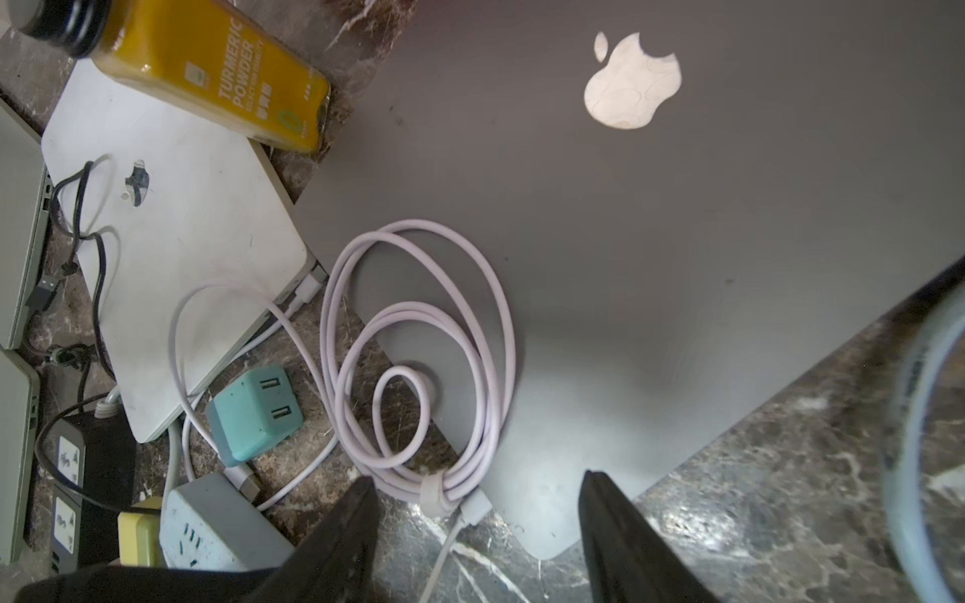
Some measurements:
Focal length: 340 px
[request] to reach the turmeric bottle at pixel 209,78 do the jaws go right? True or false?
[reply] false
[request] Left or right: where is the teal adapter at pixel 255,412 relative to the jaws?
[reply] I'd say left.
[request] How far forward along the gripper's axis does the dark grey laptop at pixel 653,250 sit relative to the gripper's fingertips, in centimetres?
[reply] Estimated 5.7cm.
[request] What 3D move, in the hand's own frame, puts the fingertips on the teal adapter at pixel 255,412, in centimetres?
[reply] In the end effector's own frame, reaching the teal adapter at pixel 255,412 takes a move of 12.9cm to the left, 5.1cm down and 8.2cm forward.
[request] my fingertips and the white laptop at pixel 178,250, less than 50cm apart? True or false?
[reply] true
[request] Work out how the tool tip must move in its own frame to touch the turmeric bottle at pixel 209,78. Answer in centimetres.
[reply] You'd move 11.6cm to the left, 10.2cm up and 10.4cm forward.
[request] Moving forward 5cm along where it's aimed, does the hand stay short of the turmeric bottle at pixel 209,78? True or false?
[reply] true
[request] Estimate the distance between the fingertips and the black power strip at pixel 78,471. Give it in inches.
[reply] roughly 14.3in
